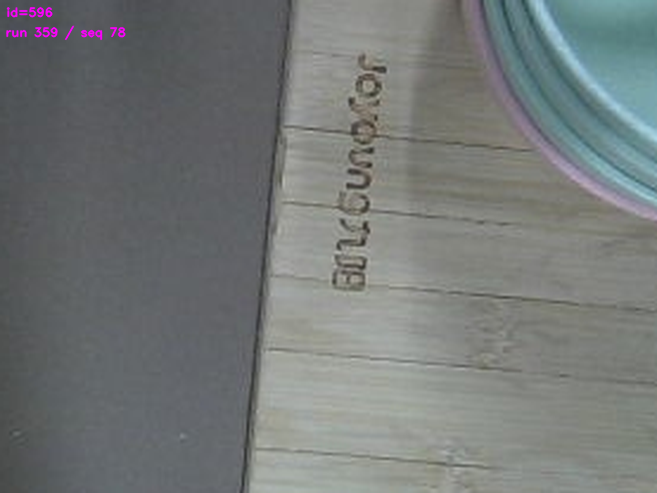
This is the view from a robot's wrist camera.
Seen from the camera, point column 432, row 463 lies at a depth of 0.341 metres.
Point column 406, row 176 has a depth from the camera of 0.337 metres.
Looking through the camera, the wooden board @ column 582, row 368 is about 0.347 metres away.
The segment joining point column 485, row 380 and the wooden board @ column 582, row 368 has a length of 0.030 metres.
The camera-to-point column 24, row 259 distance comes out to 0.337 metres.
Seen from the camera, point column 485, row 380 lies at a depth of 0.342 metres.
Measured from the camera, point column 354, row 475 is 0.337 metres away.
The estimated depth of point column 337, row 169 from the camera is 0.334 metres.
